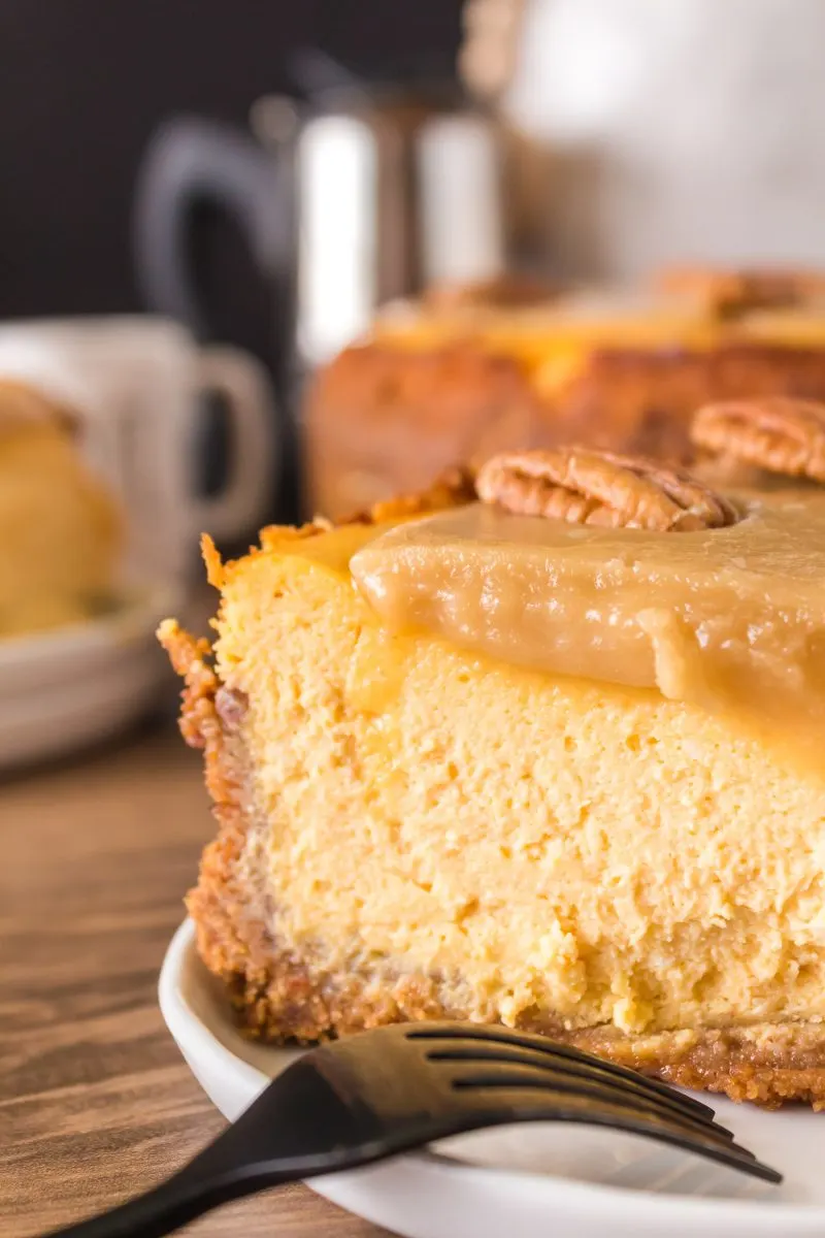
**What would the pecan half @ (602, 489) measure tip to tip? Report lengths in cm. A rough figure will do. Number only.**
3

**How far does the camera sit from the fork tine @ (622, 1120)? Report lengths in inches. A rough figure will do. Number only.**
9

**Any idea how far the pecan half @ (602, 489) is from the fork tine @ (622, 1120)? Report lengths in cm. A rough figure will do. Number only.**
8

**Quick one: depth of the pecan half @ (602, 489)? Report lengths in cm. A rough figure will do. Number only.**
27

